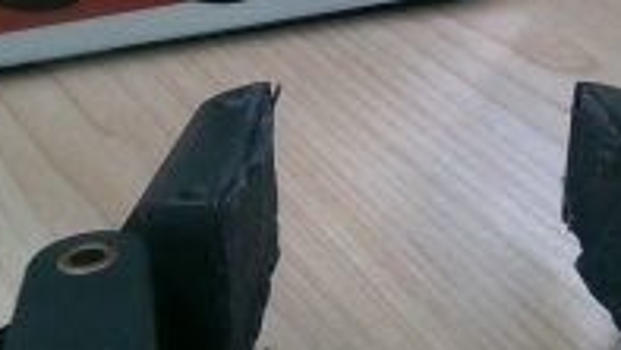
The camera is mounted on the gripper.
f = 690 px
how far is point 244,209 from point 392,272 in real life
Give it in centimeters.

Roughly 8.7 centimeters in a straight line.

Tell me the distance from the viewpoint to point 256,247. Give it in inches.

Roughly 3.3 inches.

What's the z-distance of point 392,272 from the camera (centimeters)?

Roughly 15.9 centimeters from the viewpoint.

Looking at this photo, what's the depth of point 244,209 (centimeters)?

I'd estimate 7.8 centimeters.

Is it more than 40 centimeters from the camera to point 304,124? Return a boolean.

false

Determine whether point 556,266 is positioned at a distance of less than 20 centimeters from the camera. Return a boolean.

true

